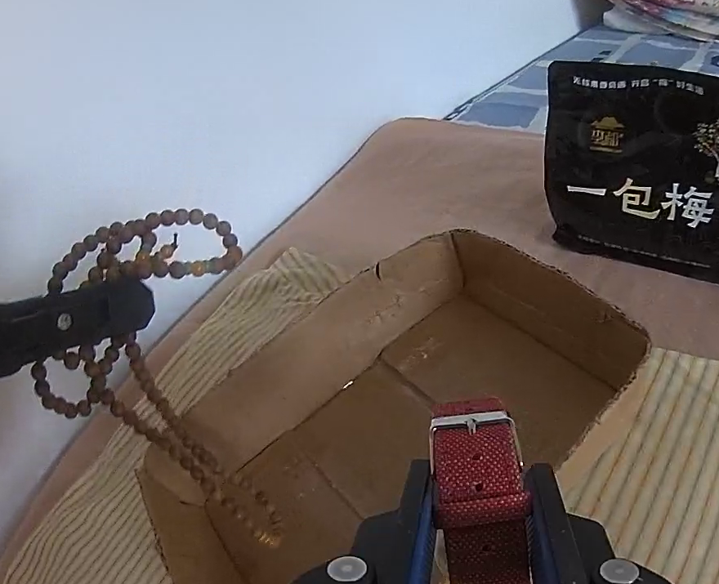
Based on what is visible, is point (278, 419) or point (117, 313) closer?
point (117, 313)

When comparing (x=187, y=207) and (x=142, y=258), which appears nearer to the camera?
(x=142, y=258)

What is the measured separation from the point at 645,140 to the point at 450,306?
18.8 cm

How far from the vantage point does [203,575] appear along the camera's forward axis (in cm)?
22.8

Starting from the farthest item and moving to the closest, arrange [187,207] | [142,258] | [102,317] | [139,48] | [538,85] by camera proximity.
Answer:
[538,85], [187,207], [139,48], [142,258], [102,317]

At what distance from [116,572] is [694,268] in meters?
0.483

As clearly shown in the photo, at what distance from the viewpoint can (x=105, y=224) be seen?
0.423 m

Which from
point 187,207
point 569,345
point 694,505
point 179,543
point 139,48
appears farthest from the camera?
point 187,207

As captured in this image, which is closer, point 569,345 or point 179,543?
point 179,543

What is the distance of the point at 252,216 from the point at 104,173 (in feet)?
0.587

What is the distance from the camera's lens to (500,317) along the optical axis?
1.099ft

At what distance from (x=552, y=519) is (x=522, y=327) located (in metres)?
0.251

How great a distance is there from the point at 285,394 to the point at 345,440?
0.048 m

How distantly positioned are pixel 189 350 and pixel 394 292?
20.8 cm

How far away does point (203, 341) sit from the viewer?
43.4 cm

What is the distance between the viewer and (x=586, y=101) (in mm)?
321

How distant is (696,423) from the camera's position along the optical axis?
232 mm

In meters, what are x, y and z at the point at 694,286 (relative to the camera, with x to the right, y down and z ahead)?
(0.242, -0.009, 0.310)

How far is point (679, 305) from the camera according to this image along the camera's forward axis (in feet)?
0.991

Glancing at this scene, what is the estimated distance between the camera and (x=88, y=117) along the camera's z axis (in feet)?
1.254

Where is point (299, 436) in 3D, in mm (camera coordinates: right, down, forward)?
(-42, 93, 320)

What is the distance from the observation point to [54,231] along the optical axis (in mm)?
388

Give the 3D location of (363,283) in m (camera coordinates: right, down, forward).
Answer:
(0.002, -0.006, 0.326)
